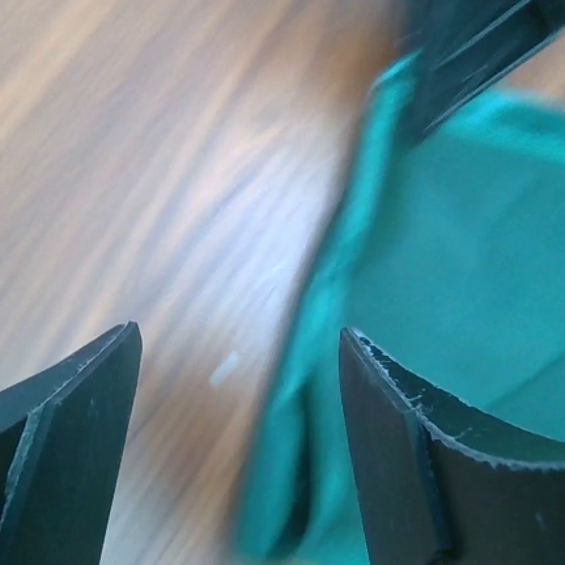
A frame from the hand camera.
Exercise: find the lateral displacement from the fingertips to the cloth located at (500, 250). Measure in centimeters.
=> right by 12.4 centimeters
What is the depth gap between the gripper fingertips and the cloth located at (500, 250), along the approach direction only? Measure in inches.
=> around 3.4 inches
